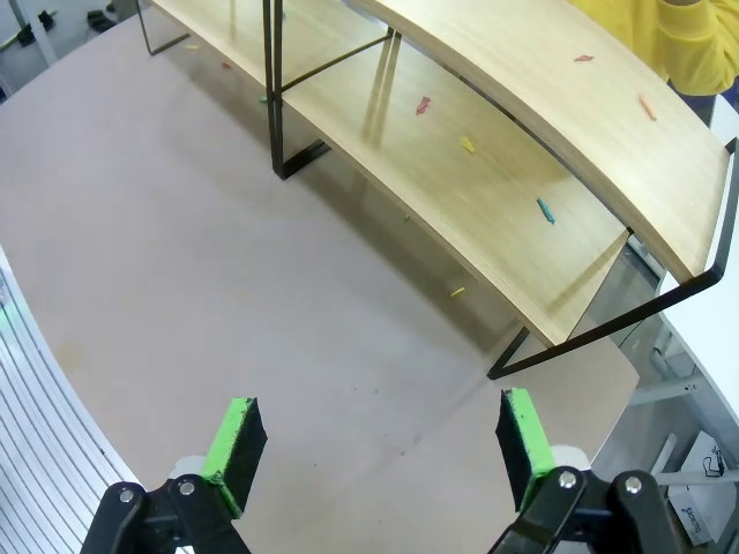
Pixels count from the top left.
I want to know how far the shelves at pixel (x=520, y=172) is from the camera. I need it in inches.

17 in.

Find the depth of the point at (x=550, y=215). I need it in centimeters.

42 cm.

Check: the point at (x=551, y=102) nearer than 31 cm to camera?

Yes.

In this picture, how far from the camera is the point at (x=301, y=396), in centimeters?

48 cm.

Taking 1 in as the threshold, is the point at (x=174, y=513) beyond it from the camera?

Yes.

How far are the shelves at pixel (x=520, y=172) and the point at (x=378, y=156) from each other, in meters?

0.16 m.

